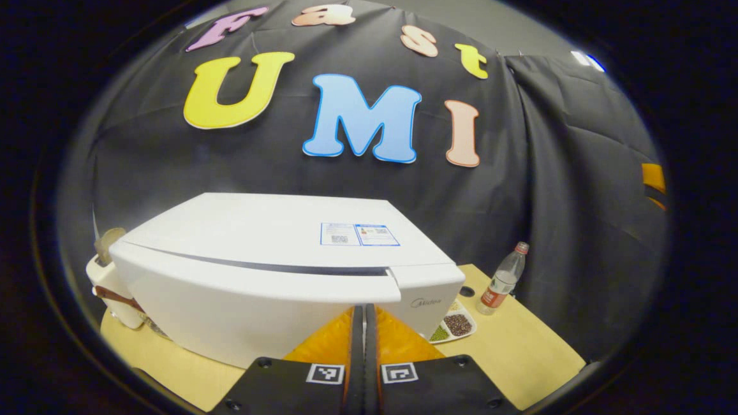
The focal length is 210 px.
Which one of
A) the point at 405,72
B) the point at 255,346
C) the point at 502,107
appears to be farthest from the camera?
the point at 502,107

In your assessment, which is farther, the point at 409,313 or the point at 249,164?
the point at 249,164

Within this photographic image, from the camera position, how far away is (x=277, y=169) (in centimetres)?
52.5

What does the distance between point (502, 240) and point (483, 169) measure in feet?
1.269

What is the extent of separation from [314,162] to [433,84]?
1.855 feet

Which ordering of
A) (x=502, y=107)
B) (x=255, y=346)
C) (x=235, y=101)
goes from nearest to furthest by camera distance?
(x=255, y=346)
(x=235, y=101)
(x=502, y=107)

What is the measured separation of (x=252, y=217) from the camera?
0.862ft

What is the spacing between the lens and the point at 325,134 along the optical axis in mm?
548

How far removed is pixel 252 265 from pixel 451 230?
725mm

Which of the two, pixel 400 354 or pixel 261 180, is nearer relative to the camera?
pixel 400 354

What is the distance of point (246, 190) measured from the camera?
0.502m

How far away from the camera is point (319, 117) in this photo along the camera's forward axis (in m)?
0.527

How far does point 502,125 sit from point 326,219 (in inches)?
37.18

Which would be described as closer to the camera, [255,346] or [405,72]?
[255,346]

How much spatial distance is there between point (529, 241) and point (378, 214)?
2.598ft

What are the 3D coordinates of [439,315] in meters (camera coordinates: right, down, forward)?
(0.081, 0.139, 0.192)

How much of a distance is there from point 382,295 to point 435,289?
0.189ft

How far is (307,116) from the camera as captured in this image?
514mm

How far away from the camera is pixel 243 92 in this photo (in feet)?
1.380

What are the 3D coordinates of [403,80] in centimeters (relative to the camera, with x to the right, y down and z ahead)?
(12.3, -51.5, 58.2)

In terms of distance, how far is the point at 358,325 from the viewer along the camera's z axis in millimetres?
106

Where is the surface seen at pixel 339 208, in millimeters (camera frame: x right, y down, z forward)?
(-53, 2, 355)

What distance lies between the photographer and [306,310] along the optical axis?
13.6 centimetres
